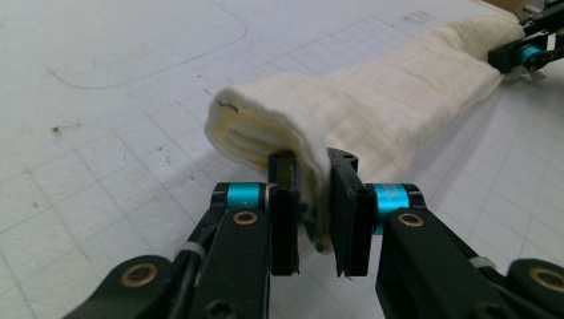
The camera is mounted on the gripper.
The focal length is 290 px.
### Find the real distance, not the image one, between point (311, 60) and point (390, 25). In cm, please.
13.3 cm

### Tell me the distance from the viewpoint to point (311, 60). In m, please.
0.228 m

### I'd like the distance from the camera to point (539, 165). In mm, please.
193 mm

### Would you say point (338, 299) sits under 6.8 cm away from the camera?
no

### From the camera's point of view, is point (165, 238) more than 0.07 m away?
yes

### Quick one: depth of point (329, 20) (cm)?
28.3 cm

